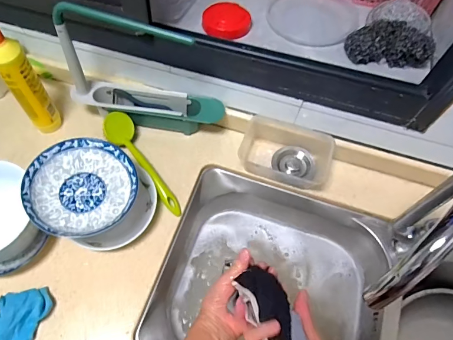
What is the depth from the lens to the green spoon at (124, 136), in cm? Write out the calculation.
Edges: (115, 111), (175, 215)
Physical size across the line of sight: about 23.6 cm
Apparent size = sqrt((175 - 115)^2 + (215 - 111)^2) = 120 px
Focal length: about 350 px
Depth = focal length * physical size / apparent size = 350 * 23.6 / 120 = 68.8 cm
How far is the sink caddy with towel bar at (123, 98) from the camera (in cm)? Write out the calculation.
Edges: (54, 6), (223, 117)
Physical size across the line of sight: about 38.3 cm
Apparent size = sqrt((223 - 54)^2 + (117 - 6)^2) = 202 px
Depth = focal length * physical size / apparent size = 350 * 38.3 / 202 = 66.4 cm
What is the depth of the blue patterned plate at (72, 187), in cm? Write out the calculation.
Edges: (20, 185), (138, 185)
Physical size across the line of sight: about 19.7 cm
Apparent size = 138 - 20 = 118 px
Depth = focal length * physical size / apparent size = 350 * 19.7 / 118 = 58.4 cm
